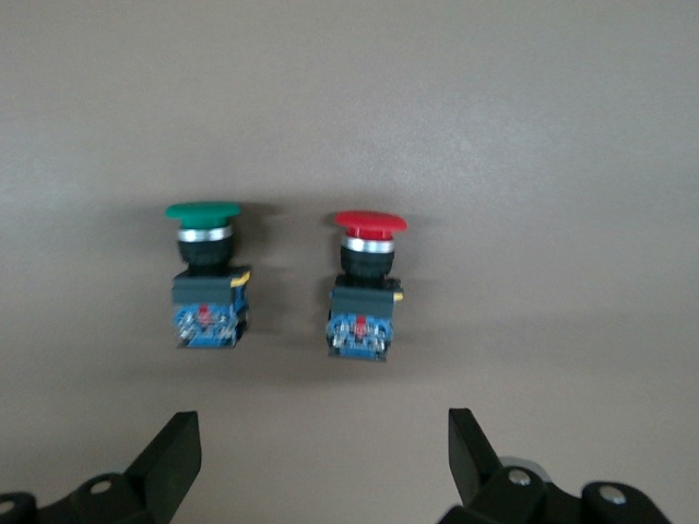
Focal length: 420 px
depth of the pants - No pants visible.
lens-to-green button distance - 9.1 inches.
